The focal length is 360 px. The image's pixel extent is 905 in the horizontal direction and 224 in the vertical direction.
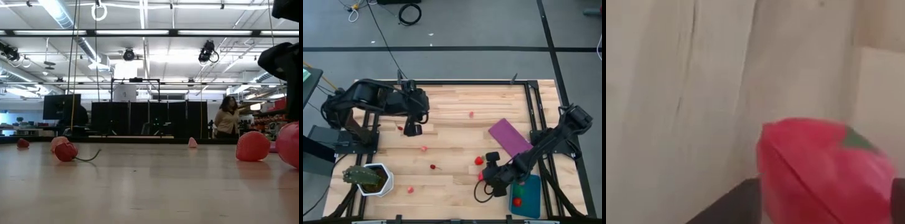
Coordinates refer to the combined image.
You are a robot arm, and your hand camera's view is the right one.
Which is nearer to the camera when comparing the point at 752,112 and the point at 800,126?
the point at 800,126

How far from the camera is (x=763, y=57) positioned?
167 mm

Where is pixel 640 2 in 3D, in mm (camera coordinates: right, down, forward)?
(-52, -50, 175)

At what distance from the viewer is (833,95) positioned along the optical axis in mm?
162

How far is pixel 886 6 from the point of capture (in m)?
0.170

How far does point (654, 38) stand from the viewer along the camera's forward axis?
0.560ft

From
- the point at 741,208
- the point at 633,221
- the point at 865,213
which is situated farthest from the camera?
the point at 633,221

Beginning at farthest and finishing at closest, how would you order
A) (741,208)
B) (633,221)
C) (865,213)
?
1. (633,221)
2. (865,213)
3. (741,208)

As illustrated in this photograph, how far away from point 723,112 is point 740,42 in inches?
1.30

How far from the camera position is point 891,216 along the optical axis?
10.8 cm

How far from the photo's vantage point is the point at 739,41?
0.169m

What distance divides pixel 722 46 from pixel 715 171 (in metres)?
0.056

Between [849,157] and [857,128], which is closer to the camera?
[849,157]

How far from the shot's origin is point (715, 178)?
15.6cm

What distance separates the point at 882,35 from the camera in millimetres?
167

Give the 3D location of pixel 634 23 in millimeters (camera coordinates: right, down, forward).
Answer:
(-54, -40, 173)

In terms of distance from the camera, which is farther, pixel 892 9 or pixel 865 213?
pixel 892 9

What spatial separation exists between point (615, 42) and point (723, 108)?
5.7 centimetres

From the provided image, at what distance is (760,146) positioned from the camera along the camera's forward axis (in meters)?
0.125

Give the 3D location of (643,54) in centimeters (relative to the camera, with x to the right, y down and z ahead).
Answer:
(-4.9, -2.6, 16.9)

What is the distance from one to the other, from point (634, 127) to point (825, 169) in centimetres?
9.1

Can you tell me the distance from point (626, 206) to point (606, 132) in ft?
0.109

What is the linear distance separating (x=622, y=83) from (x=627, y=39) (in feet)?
0.066
